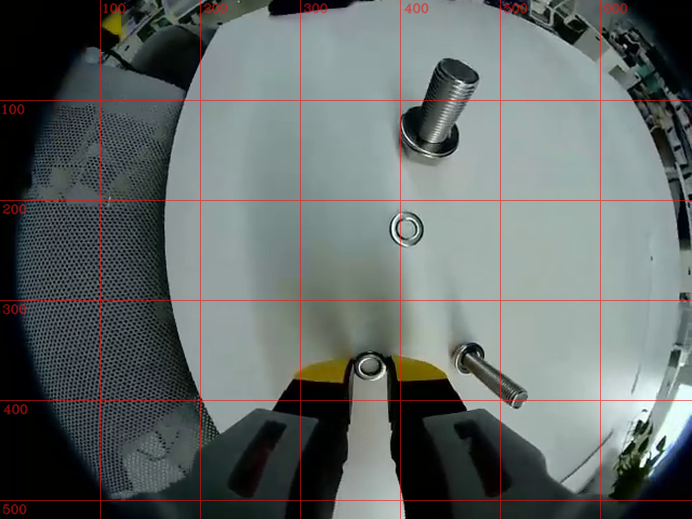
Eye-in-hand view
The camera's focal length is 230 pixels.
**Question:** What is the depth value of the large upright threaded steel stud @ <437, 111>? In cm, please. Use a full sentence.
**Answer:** As far as I can tell, the large upright threaded steel stud @ <437, 111> is 8.8 cm from the camera.

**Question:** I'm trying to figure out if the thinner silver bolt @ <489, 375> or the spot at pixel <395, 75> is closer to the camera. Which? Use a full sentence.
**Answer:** The nearer to the camera, of the thinner silver bolt @ <489, 375> and the spot at pixel <395, 75>, is the thinner silver bolt @ <489, 375>.

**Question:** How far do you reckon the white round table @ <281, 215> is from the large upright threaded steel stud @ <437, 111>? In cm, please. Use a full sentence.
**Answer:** The actual distance between the white round table @ <281, 215> and the large upright threaded steel stud @ <437, 111> is close to 10.4 cm.

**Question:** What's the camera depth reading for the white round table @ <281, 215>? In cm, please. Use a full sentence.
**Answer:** Seen from the camera, the white round table @ <281, 215> lies at a depth of 13.1 cm.

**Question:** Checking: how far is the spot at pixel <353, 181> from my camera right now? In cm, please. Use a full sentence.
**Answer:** Measured from the camera, the spot at pixel <353, 181> is 13.2 cm away.

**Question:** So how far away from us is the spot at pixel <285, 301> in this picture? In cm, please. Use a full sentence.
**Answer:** From the lens, the spot at pixel <285, 301> is about 12.8 cm away.

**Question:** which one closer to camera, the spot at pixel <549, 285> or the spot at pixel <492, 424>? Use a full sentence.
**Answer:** Looking at the spot at pixel <549, 285> and the spot at pixel <492, 424>, the camera sits closer to the spot at pixel <492, 424>.

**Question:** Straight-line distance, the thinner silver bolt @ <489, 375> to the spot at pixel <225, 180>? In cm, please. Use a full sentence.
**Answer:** The real-world distance between the thinner silver bolt @ <489, 375> and the spot at pixel <225, 180> is approximately 19.8 cm.

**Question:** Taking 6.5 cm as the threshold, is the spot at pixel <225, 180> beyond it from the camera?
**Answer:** yes

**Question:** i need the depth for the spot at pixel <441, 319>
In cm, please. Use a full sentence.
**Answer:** From the viewpoint of this photo, the spot at pixel <441, 319> is 12.7 cm away.

